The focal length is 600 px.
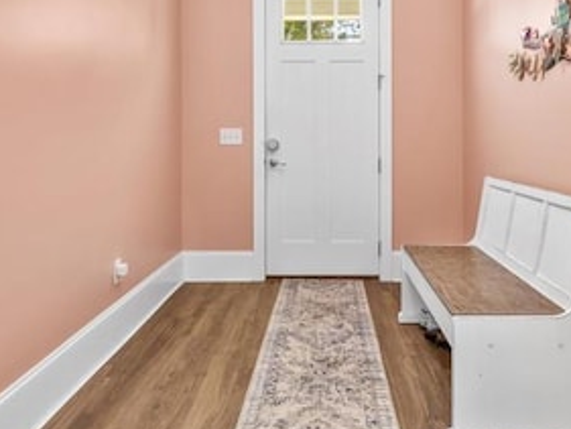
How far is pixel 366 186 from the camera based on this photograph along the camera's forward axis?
4443 mm

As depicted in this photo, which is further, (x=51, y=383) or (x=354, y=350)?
(x=354, y=350)

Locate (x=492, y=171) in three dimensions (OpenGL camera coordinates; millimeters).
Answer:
(1247, 264, -3547)

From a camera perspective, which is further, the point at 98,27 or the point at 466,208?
the point at 466,208

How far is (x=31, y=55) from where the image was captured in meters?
2.14

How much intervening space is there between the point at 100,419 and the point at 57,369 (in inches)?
10.6

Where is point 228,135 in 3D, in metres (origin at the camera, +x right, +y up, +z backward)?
(-0.41, 0.60, -4.45)

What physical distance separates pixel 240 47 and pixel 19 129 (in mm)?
2510

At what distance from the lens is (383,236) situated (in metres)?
4.46

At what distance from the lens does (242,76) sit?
4.38 m

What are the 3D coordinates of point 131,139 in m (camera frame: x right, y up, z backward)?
(-0.82, 0.42, -3.27)

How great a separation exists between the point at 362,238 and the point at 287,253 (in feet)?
1.86

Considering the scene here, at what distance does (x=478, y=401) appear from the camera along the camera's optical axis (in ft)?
6.90

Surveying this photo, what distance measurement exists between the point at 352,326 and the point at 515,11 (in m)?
1.92

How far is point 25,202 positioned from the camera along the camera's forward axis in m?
2.17

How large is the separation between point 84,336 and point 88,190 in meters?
0.62

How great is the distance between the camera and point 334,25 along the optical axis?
4.30 meters

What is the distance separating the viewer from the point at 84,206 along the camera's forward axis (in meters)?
2.67

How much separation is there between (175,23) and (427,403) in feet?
9.93

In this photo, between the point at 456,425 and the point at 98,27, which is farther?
the point at 98,27

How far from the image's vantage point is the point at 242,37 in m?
4.34

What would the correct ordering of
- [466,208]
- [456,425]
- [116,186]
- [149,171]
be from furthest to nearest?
[466,208]
[149,171]
[116,186]
[456,425]

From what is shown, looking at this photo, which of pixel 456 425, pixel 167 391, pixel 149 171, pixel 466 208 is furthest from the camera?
pixel 466 208
